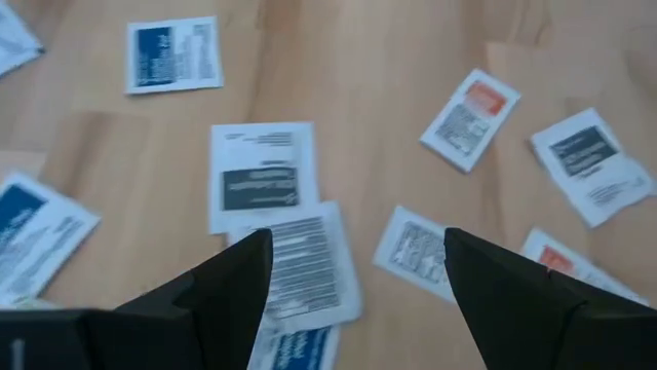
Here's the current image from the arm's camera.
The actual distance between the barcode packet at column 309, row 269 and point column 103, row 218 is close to 10 centimeters.
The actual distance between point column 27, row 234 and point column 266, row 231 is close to 13 centimeters.
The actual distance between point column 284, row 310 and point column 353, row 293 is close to 3 centimeters.
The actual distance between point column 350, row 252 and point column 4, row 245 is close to 15 centimeters.
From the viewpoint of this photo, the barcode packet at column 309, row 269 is 15 centimeters away.
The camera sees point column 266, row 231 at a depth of 10 centimeters.
